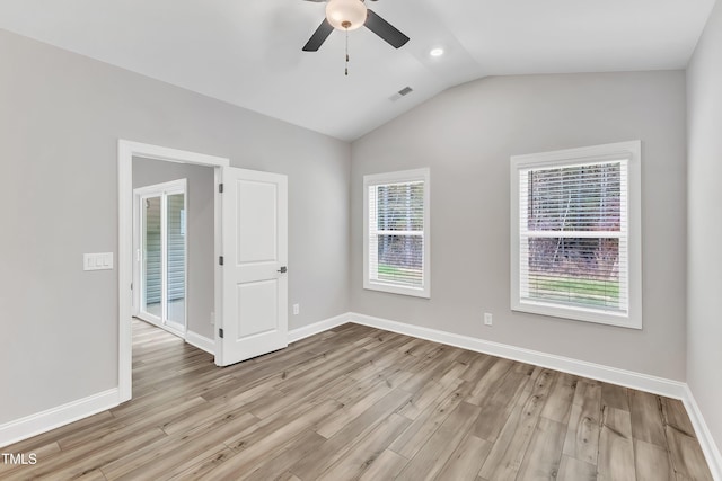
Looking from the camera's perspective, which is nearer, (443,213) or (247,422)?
(247,422)

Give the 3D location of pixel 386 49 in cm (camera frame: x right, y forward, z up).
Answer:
(24, 308, 181)

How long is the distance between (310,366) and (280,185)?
2096 mm

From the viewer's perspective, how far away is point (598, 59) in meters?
2.85

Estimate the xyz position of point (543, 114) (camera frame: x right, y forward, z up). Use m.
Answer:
(1.89, 3.39, 1.31)

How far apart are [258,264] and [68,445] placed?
206 centimetres

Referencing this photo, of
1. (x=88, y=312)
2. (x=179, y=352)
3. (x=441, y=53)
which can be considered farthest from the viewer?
(x=179, y=352)

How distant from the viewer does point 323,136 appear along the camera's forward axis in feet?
15.1

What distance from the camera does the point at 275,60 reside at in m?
2.98

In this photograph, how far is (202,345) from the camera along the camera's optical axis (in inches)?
156

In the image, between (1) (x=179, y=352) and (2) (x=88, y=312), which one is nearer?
(2) (x=88, y=312)

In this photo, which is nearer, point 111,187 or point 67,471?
point 67,471

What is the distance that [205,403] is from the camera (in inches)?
107

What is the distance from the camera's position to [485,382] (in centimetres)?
310

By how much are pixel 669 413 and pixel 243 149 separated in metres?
4.56

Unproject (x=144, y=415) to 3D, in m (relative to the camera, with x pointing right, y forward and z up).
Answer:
(-1.69, 2.56, -1.37)

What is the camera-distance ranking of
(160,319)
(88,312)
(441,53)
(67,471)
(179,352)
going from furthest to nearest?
(160,319), (179,352), (441,53), (88,312), (67,471)

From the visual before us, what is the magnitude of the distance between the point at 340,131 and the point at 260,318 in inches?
107

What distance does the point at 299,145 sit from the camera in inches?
168

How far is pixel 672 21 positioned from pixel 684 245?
1.72m

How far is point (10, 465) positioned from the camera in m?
2.00

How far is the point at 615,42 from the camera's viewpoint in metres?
2.56

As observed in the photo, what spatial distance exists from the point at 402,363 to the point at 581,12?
133 inches
